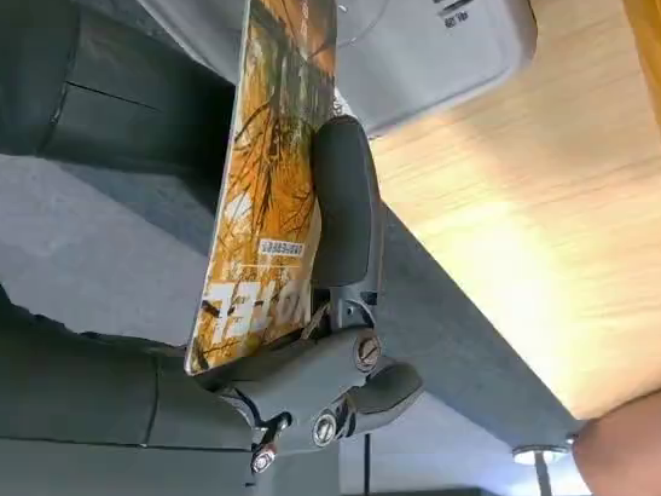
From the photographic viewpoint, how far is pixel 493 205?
24.7cm

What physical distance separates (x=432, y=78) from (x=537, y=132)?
7.8cm

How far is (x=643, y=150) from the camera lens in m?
0.218

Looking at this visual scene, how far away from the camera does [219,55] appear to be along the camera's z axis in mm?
154

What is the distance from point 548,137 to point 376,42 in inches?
4.00

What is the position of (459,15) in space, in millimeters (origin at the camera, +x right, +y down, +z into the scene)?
(34, -61, 137)

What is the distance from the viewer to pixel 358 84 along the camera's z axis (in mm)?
156

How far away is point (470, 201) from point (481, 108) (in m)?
0.055

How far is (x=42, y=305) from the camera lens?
2.107 m

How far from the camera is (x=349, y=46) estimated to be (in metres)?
0.145

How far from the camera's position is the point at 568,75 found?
0.188m

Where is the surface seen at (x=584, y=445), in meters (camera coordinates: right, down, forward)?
(0.250, 0.196, 0.525)

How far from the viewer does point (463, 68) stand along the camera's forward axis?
0.151 metres

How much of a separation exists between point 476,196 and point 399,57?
0.111 m

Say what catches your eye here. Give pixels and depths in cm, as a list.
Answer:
- white sensor [425,23]: 13.9 cm
